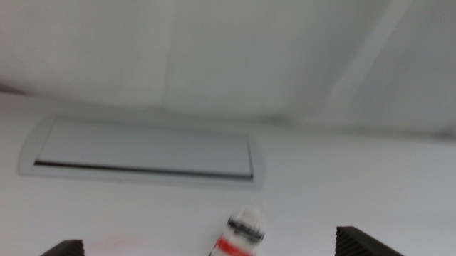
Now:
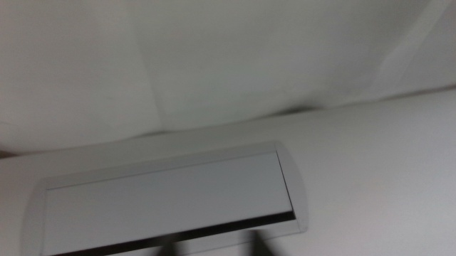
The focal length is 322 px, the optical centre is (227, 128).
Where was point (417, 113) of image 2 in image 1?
[358, 139]
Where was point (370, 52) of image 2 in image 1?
[326, 69]
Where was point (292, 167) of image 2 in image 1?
[258, 150]
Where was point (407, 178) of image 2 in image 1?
[345, 177]
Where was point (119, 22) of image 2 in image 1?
out of view
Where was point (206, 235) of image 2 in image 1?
[179, 177]
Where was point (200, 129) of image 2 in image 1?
[191, 110]
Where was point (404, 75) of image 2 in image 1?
[350, 104]
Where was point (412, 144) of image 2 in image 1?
[352, 157]
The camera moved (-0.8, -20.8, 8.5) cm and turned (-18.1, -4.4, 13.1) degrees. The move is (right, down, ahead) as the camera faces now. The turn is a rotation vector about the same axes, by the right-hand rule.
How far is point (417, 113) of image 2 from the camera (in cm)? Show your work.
Same point in image 1: (358, 139)
Lens distortion: small
Without the rotation = (358, 139) rotated by (18.1, 4.4, -13.1) degrees = (383, -3)
Disparity in y = -3 - 113 = -116 px
Pixels from centre = -3 - 128 = -131 px
Depth = (focal length * move down - pixels from centre * move ahead) / disparity = (322 * (-20.8) - (-131) * 8.5) / (-116) = (-6697.6 - (-1113.5)) / (-116) = -5584.1 / (-116) = 48.1 cm
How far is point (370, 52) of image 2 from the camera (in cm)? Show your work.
Same point in image 1: (326, 69)
Lens distortion: small
Without the rotation = (326, 69) rotated by (18.1, 4.4, -13.1) degrees = (337, -78)
Disparity in y = -78 - 52 = -130 px
Pixels from centre = -78 - 128 = -206 px
Depth = (focal length * move down - pixels from centre * move ahead) / disparity = (322 * (-20.8) - (-206) * 8.5) / (-130) = (-6697.6 - (-1751)) / (-130) = -4946.6 / (-130) = 38.1 cm
